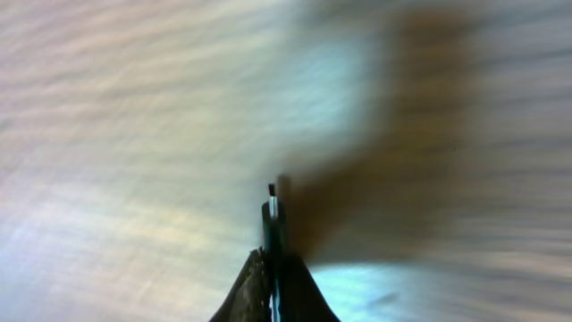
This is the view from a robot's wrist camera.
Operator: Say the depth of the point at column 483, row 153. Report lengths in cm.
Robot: That's 7.3 centimetres.
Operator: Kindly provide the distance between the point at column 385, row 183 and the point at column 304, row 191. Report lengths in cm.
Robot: Approximately 2.5 centimetres.
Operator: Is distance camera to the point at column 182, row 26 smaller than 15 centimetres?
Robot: Yes
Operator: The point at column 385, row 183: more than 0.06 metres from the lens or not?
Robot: Yes
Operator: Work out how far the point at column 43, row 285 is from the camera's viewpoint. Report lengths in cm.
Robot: 16.2 centimetres.
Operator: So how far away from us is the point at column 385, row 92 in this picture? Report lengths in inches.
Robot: That's 3.0 inches.
